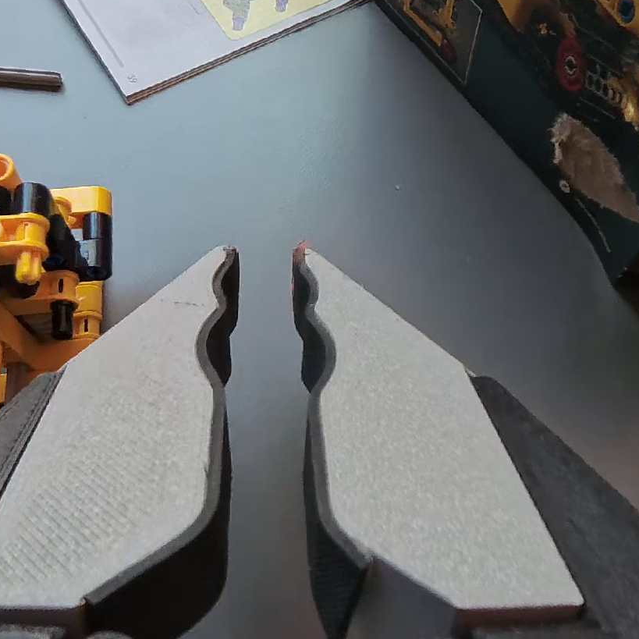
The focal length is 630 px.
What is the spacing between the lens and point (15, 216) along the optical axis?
12.1 cm

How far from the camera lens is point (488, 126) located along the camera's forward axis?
8.53 inches

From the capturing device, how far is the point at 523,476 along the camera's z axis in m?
0.08

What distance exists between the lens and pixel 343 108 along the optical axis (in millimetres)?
215

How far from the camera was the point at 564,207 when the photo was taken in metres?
0.20

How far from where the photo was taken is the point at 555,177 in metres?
0.20

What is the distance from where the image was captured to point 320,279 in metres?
0.12

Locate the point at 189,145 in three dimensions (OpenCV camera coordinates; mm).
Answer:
(-44, -58, 203)

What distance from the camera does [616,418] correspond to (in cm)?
17.9

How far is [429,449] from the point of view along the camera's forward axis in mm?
84
